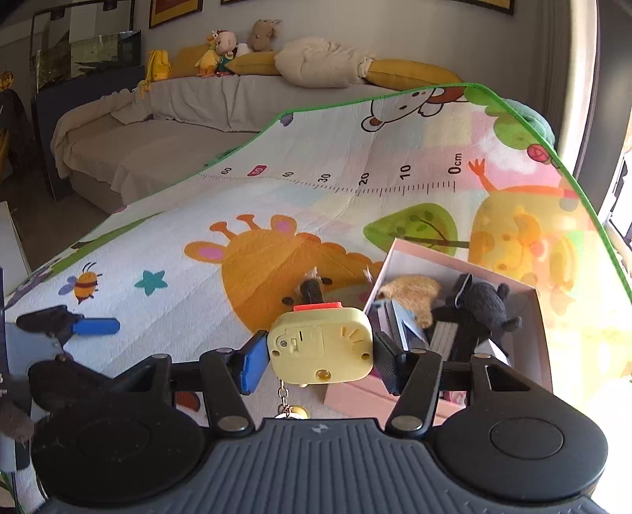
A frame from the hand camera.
Estimate depth: point (x=295, y=237).
a: 44.3 cm
b: 73.2 cm
a
Estimate depth: point (x=301, y=405).
a: 24.1 cm
b: 44.0 cm
c: 13.2 cm
a
Estimate depth: point (x=415, y=406).
a: 3.1 cm
b: 1.6 cm
c: 6.2 cm
d: 0.8 cm
c
